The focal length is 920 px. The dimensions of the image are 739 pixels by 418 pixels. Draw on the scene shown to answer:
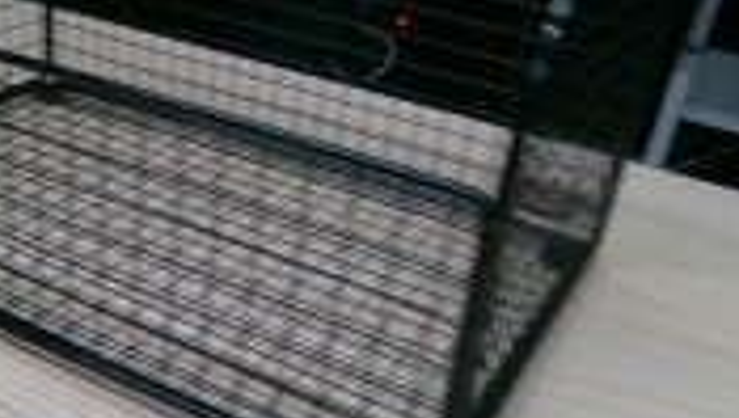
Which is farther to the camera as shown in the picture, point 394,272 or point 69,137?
point 69,137

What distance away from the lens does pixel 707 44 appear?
6.531ft

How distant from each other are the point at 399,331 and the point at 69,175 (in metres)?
0.182

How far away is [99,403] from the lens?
0.946 ft

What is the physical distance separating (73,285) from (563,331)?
0.195 m

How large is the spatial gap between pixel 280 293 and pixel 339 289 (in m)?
0.025

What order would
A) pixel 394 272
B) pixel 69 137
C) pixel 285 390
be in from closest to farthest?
pixel 285 390, pixel 394 272, pixel 69 137

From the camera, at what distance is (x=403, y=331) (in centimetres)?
35.4

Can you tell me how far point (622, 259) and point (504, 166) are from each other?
242 millimetres

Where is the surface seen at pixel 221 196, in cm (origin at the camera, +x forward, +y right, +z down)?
(42.7, -7.0, -0.6)

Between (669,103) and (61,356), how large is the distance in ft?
6.082

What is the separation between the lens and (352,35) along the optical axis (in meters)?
1.868

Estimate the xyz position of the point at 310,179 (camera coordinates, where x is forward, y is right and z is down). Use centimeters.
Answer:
(45.7, -3.0, -1.4)

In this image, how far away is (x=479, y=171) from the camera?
1.660 ft

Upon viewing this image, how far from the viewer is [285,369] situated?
1.047 ft

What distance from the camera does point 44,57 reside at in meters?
0.578

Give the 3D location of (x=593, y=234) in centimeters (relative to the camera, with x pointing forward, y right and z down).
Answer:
(41.8, 9.5, 1.2)

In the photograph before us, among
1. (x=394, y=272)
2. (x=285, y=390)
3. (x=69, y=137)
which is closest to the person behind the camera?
(x=285, y=390)

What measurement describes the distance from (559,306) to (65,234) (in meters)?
0.207

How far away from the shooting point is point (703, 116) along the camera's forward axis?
6.517ft

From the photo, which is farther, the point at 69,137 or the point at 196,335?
the point at 69,137

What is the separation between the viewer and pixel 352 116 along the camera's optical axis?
55.4 cm

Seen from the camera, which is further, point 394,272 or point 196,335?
point 394,272
